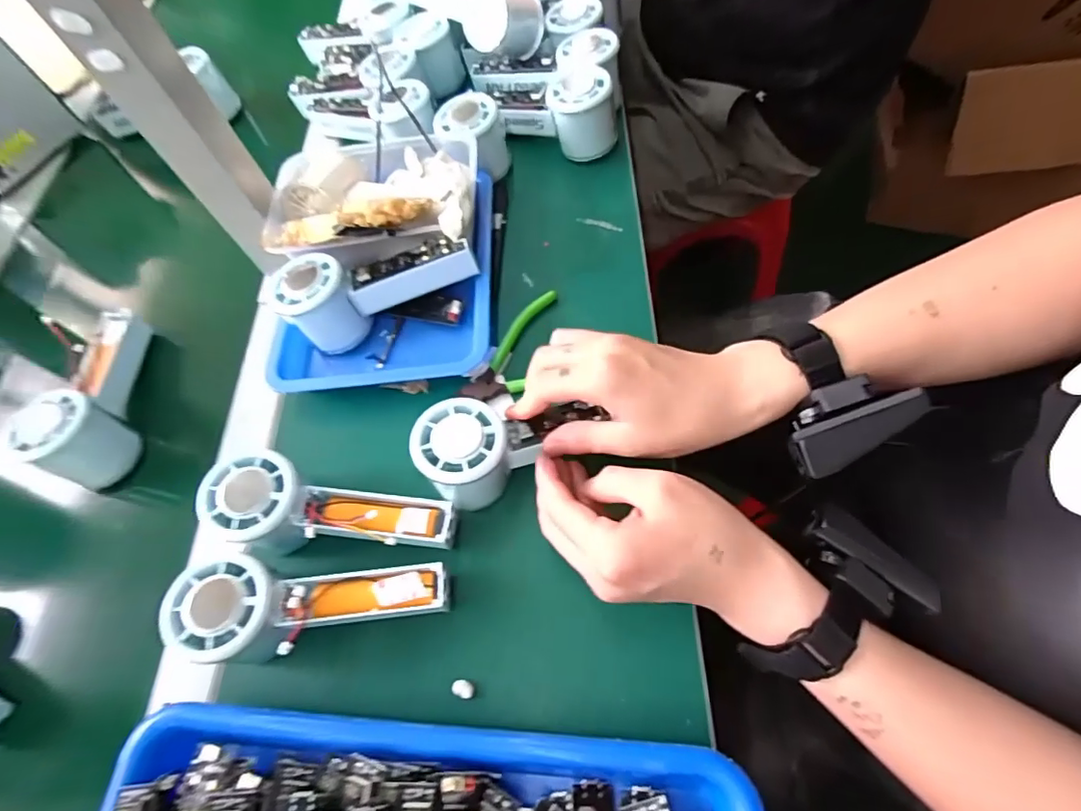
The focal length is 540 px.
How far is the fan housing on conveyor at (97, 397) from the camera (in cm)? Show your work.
Opposite edges: (146, 323), (17, 461)
Physical size ≈ 15.0 cm
Size in the image = √((146 − 17)² + (461 − 323)²) = 189 px
Depth = focal length × physical size / size in the image = 540 × 15.0 / 189 = 42.9 cm
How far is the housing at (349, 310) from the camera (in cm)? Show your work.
Opposite edges: (269, 296), (478, 274)
Physical size ≈ 16.4 cm
Size in the image = √((478 − 269)² + (296 − 274)²) = 210 px
Depth = focal length × physical size / size in the image = 540 × 16.4 / 210 = 42.2 cm
